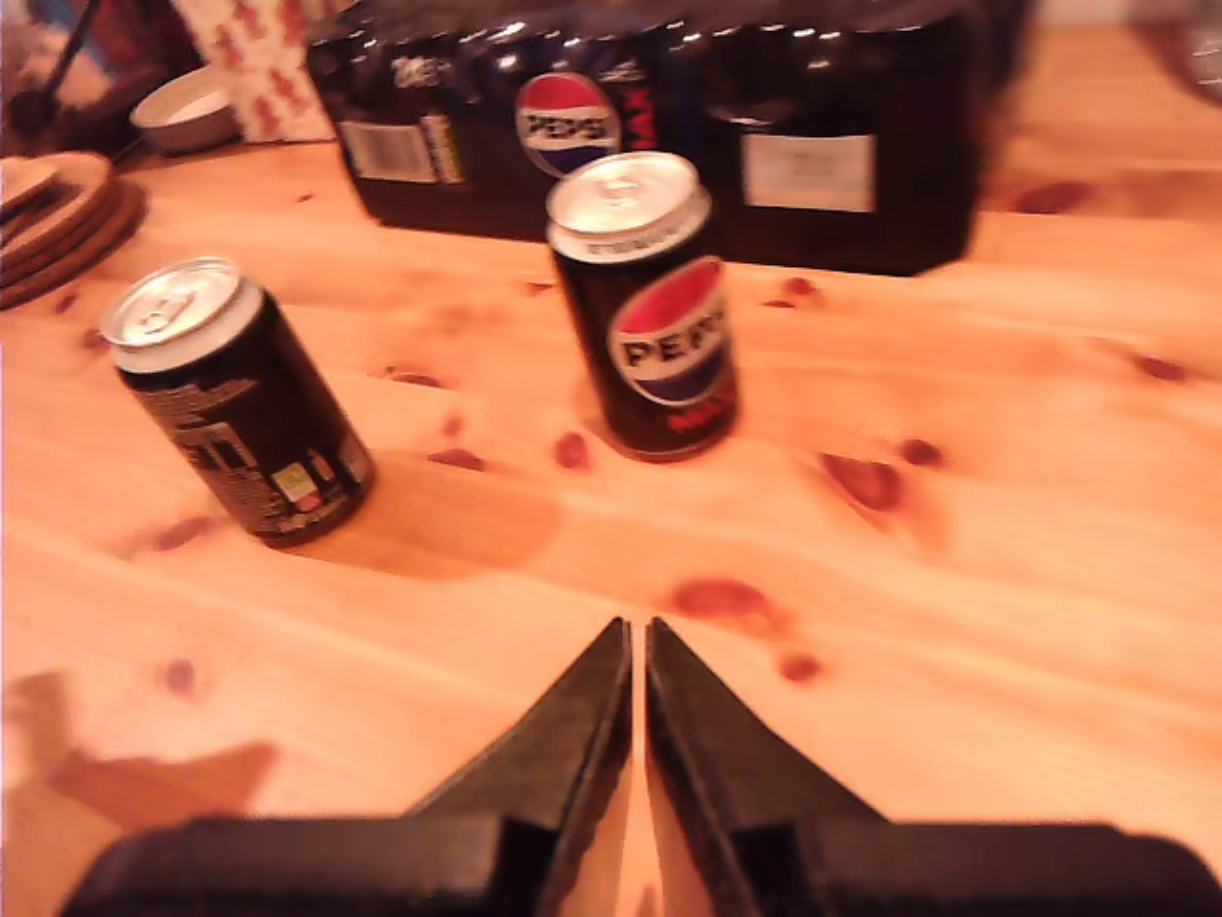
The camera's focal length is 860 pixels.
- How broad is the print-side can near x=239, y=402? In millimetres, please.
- 63 mm
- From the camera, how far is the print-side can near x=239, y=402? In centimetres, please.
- 33.1 cm
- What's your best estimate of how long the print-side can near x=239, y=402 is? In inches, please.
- 5.0 in
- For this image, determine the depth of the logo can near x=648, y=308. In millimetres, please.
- 316 mm
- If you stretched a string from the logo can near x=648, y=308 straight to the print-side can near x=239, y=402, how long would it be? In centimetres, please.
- 16.0 cm
